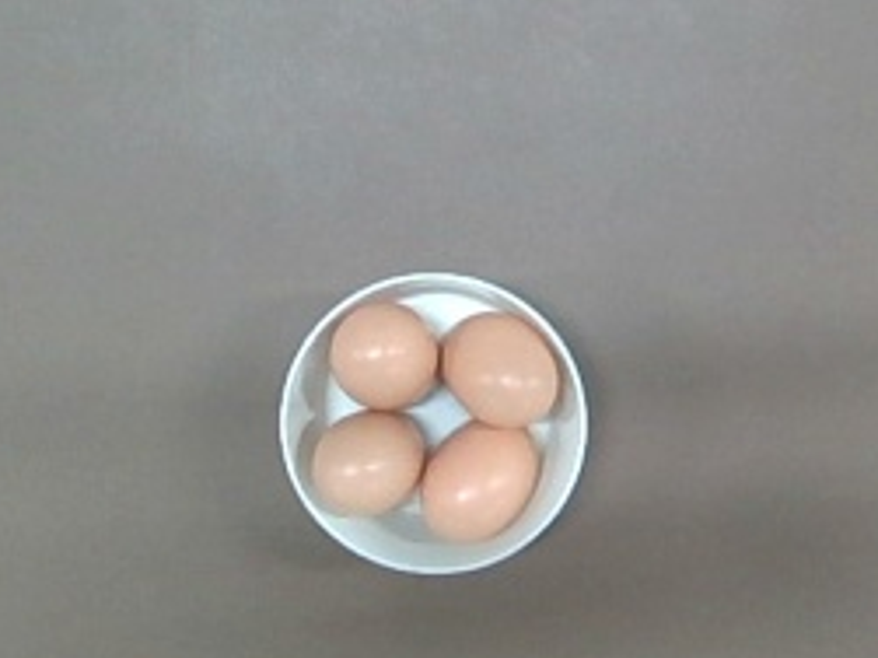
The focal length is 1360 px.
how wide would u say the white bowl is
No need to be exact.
Approximately 12 centimeters
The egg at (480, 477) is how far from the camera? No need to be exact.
Approximately 52 centimeters
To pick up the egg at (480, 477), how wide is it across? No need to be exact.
Approximately 4 centimeters
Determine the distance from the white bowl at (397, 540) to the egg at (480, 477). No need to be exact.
Approximately 5 centimeters
